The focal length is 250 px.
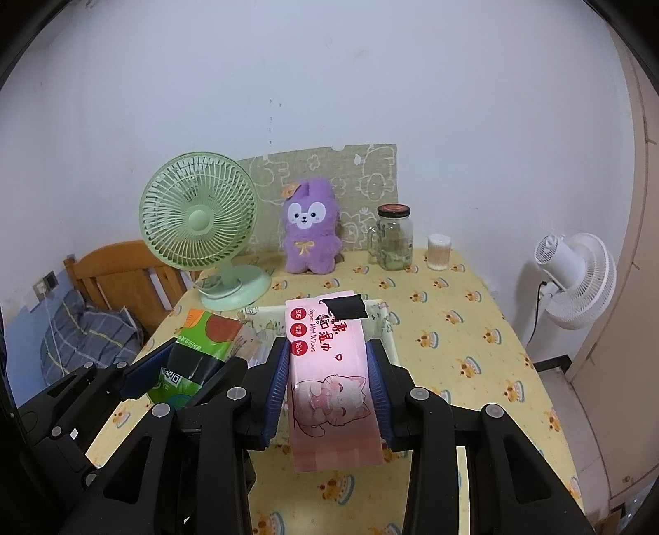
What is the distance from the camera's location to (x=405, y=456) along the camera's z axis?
212mm

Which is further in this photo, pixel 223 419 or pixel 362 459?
pixel 362 459

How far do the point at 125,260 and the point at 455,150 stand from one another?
1.112 meters

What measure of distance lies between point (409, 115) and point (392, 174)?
16.0cm

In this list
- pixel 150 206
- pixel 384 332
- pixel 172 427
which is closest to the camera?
pixel 172 427

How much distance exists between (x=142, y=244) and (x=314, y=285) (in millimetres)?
619

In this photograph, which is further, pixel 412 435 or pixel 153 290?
pixel 153 290

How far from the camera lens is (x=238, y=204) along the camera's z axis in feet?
1.339

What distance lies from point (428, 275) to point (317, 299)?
45.7cm

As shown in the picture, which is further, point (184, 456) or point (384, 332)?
point (384, 332)

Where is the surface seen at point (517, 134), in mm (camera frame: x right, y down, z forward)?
(503, -367, 475)

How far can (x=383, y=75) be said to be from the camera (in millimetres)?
460

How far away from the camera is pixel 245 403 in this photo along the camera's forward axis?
0.070 meters

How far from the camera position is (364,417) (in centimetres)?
9.7

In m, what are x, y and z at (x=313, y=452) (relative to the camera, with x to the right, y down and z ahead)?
(-0.007, 0.082, 0.091)

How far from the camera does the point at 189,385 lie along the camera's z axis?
107mm

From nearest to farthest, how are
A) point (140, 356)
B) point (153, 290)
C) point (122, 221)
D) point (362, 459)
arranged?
point (362, 459), point (140, 356), point (122, 221), point (153, 290)

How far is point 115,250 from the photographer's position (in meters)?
0.697

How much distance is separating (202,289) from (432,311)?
0.461 meters

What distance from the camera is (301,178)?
0.600m

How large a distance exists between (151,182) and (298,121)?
14.41 inches

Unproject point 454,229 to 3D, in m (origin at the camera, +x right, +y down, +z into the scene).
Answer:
(0.337, -0.107, 0.624)

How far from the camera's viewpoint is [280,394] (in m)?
0.087
